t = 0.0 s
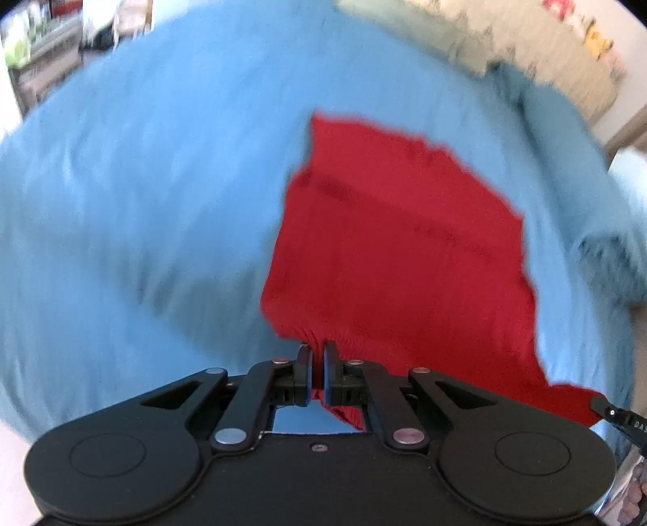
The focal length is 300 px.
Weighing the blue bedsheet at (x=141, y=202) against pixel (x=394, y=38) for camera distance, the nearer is the blue bedsheet at (x=141, y=202).
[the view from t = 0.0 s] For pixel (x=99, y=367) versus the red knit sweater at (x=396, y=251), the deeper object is the red knit sweater at (x=396, y=251).
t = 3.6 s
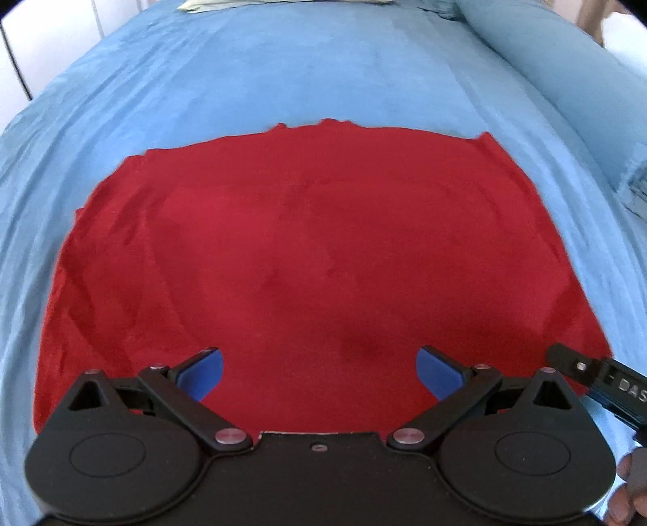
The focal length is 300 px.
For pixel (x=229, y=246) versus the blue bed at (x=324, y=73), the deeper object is the blue bed at (x=324, y=73).
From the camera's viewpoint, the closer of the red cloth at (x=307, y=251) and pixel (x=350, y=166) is the red cloth at (x=307, y=251).
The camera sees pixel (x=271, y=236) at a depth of 8 inches.
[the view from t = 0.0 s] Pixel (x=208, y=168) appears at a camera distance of 13 inches.
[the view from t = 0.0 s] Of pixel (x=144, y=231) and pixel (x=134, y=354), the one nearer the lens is pixel (x=134, y=354).
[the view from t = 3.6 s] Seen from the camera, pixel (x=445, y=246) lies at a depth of 8 inches.
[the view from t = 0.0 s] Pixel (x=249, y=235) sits 12 inches from the camera.
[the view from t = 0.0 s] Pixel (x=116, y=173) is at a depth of 11 inches.
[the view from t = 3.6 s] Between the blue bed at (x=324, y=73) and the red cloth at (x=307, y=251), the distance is 12 inches.
